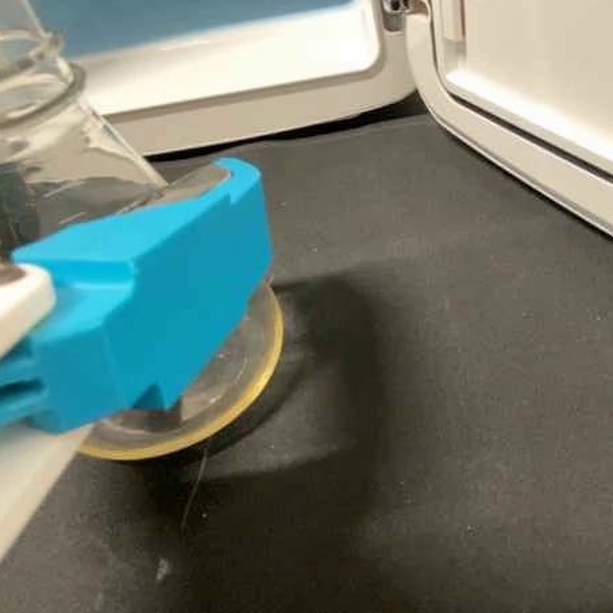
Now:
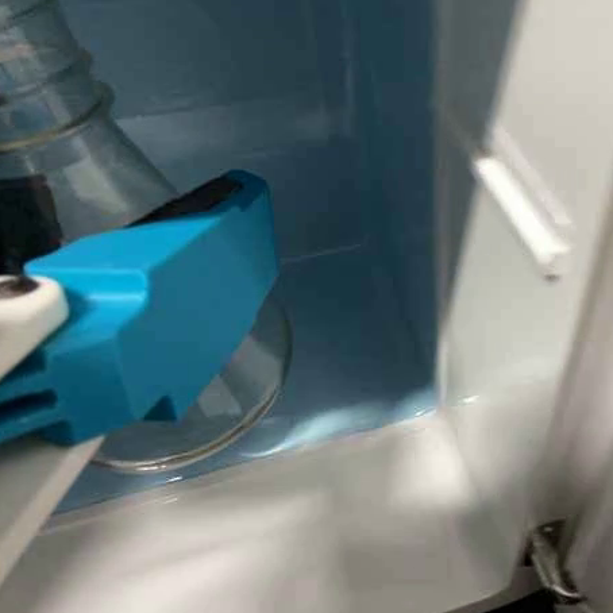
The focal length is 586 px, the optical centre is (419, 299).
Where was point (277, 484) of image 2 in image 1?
[232, 42]
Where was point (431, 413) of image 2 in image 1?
[351, 10]
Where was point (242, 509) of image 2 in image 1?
[206, 51]
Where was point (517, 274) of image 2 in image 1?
out of view
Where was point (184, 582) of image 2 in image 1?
[159, 75]
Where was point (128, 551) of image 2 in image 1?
[129, 67]
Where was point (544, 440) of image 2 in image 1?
out of view
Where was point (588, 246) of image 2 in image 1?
out of view
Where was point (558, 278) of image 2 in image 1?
out of view
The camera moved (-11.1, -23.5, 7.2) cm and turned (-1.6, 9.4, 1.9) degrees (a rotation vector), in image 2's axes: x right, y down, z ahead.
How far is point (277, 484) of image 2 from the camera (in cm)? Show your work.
Same point in image 1: (232, 42)
Lens distortion: small
Without the rotation = (232, 42) rotated by (1.6, -9.4, -1.9) degrees = (106, 11)
Disparity in y = 11 − 484 = -473 px
Pixels from centre = 11 − 299 = -288 px
Depth = (focal length × move down − pixels from centre × move ahead) / disparity = (586 × (-23.5) − (-288) × 7.2) / (-473) = (-13771 − (-2073.6)) / (-473) = -11697.4 / (-473) = 24.7 cm
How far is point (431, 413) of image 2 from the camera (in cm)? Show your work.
Same point in image 1: (351, 10)
Lens distortion: small
Without the rotation = (351, 10) rotated by (1.6, -9.4, -1.9) degrees = (239, -17)
Disparity in y = -17 − 413 = -430 px
Pixels from centre = -17 − 299 = -316 px
Depth = (focal length × move down − pixels from centre × move ahead) / disparity = (586 × (-23.5) − (-316) × 7.2) / (-430) = (-13771 − (-2275.2)) / (-430) = -11495.8 / (-430) = 26.7 cm
